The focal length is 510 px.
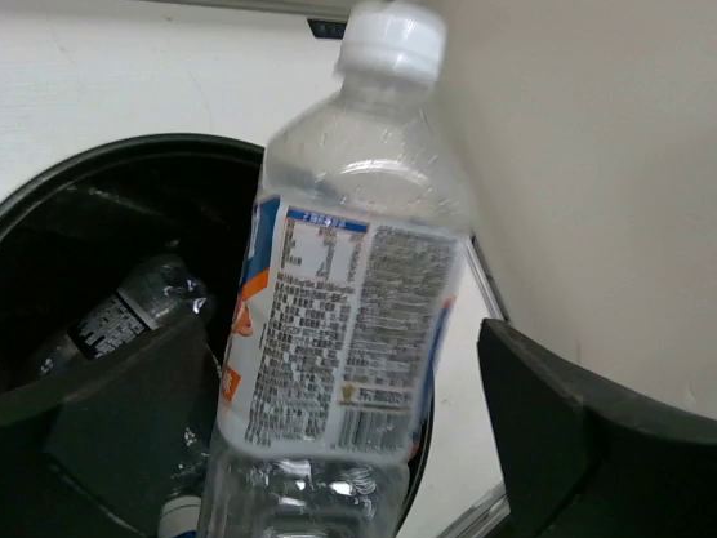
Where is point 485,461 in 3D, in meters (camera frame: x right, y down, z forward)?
(0.168, 0.253, 0.664)

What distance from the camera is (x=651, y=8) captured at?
58.9cm

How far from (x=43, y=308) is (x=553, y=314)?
0.691m

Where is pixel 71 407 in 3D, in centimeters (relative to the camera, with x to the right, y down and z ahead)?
(-4.7, 2.2, 8.2)

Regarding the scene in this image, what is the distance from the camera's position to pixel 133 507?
0.104 metres

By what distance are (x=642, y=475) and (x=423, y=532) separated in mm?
585

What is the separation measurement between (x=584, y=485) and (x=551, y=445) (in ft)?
0.046

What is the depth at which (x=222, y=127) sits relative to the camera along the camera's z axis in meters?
0.587

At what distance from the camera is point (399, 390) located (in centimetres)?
15.4

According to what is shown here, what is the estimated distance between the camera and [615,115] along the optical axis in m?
0.647

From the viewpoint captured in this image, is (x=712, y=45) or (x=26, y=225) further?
(x=712, y=45)

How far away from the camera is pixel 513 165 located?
0.775 metres

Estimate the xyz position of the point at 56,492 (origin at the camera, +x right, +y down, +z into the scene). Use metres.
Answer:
(-0.047, 0.034, 0.077)

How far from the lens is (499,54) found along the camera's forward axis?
2.456ft

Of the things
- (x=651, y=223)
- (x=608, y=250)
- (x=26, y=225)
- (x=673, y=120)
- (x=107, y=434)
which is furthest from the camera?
(x=608, y=250)

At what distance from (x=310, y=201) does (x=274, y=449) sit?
72 mm

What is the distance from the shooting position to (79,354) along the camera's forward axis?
31.8cm

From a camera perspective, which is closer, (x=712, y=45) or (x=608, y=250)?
(x=712, y=45)

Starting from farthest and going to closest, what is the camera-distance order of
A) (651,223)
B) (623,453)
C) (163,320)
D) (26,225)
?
(651,223), (163,320), (26,225), (623,453)

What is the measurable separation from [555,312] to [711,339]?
208 mm

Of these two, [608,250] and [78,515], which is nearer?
[78,515]

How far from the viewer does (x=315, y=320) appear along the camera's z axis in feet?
0.468

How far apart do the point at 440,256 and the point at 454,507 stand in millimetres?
556
